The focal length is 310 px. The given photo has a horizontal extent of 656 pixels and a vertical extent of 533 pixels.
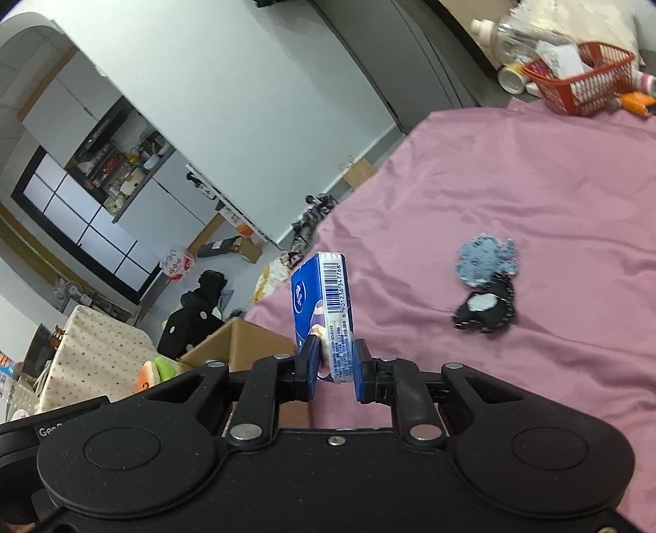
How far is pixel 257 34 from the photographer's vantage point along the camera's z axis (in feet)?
3.290

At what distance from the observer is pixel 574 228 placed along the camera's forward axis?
0.237m

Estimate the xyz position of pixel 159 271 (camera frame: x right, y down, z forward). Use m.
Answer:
(-1.793, 0.008, 2.706)

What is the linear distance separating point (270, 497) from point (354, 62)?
63.90 inches

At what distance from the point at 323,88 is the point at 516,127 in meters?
1.155

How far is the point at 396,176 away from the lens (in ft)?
1.557

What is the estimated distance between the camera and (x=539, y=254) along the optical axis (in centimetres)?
25.2

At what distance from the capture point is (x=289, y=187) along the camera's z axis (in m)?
1.387

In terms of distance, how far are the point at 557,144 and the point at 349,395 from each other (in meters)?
0.403

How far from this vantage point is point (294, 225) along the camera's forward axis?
1368 mm

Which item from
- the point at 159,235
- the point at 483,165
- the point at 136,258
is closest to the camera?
the point at 483,165

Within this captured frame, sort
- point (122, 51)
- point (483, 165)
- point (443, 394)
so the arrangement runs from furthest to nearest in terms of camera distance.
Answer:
point (122, 51), point (483, 165), point (443, 394)

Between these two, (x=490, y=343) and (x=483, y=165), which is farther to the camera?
(x=483, y=165)

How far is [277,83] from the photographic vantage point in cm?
115.0

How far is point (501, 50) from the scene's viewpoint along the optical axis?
1.430ft

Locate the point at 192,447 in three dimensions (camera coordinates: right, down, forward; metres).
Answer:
(-0.028, 0.035, 0.047)

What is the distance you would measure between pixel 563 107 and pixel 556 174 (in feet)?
0.541

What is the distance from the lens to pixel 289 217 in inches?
56.87

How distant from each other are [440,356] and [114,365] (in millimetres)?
739

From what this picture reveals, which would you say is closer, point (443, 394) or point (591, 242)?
point (443, 394)

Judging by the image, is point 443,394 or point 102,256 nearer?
point 443,394

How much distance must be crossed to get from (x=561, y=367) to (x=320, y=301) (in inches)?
7.66

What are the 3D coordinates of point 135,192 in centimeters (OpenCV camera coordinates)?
(-158.1, -60.7, 195.8)
